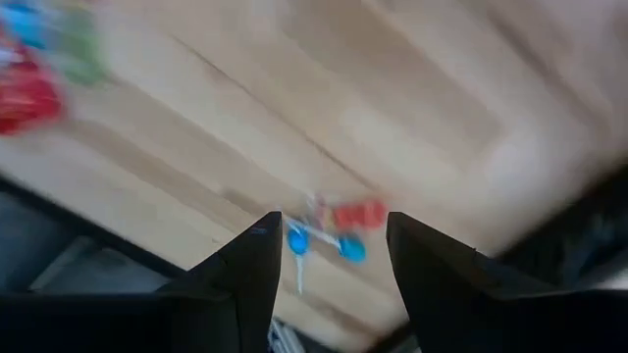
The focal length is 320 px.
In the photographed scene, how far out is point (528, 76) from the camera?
0.671 ft

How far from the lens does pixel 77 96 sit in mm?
236

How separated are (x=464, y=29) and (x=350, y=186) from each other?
0.131m

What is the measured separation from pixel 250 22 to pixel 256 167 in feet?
0.340

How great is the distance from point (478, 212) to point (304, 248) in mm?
144

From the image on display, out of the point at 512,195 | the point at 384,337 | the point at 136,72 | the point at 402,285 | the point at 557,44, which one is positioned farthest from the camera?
the point at 384,337

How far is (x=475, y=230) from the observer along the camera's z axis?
0.263 meters

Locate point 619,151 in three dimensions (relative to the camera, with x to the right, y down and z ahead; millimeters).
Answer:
(216, -16, 222)

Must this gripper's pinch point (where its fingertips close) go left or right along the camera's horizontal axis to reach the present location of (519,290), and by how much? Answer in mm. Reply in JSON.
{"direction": "right", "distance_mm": 28}

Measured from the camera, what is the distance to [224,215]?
0.277 m

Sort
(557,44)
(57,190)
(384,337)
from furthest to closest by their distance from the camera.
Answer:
(384,337) → (57,190) → (557,44)

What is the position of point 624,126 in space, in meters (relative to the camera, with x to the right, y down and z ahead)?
(0.211, -0.032, 0.214)

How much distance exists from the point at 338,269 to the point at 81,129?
0.243 metres

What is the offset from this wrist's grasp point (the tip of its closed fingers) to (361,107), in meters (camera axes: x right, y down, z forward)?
(0.024, -0.065, 0.114)

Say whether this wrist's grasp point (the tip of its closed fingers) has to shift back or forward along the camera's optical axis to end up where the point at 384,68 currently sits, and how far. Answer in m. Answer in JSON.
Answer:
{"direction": "forward", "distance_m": 0.100}

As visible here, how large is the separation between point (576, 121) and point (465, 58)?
9.1 cm

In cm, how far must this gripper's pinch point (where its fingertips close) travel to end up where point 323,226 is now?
16.6

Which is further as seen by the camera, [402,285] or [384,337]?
[384,337]

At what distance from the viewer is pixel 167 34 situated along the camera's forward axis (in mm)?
210

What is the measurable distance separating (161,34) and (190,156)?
89mm

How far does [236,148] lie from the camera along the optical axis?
0.805ft

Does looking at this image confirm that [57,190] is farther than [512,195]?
Yes

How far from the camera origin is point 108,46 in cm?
21.6

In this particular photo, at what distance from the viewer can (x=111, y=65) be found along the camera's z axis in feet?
0.730

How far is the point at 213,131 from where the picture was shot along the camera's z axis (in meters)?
0.240

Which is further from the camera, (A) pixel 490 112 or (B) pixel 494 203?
(B) pixel 494 203

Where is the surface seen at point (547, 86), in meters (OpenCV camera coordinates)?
(0.153, -0.057, 0.206)
